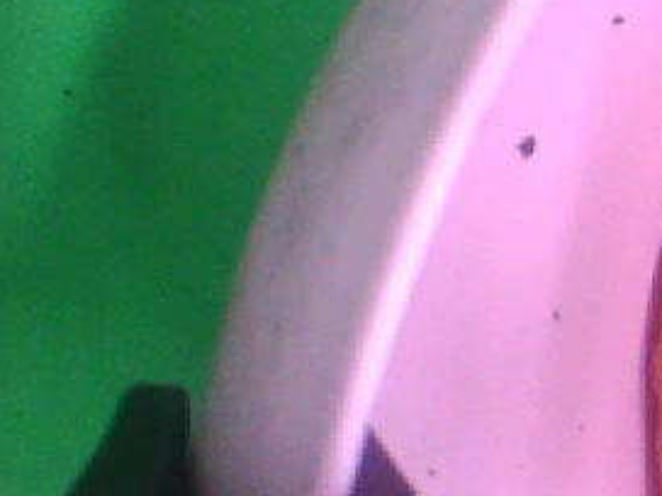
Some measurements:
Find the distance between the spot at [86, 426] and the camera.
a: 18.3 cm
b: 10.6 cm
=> a
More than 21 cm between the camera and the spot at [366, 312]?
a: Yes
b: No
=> b
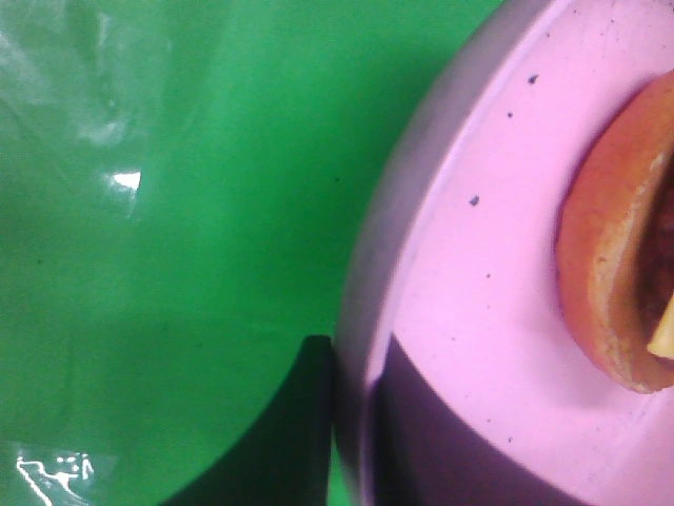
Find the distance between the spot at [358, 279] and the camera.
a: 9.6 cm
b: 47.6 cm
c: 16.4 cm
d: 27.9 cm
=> a
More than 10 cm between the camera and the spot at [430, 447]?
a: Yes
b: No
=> b
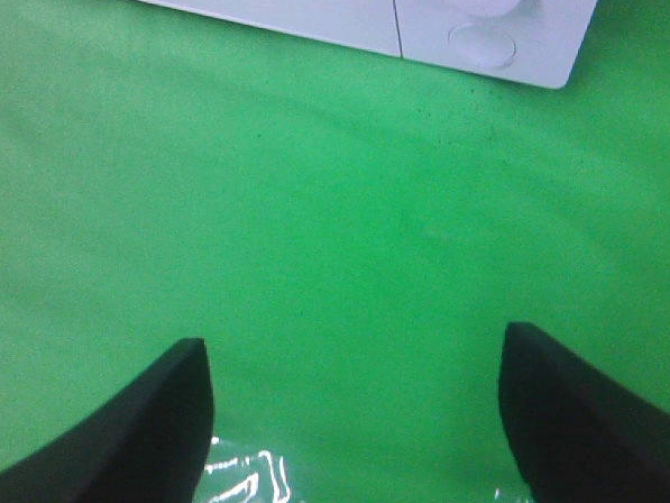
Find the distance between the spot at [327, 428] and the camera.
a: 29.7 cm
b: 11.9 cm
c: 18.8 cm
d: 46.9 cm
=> a
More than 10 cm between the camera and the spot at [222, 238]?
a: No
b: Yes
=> b
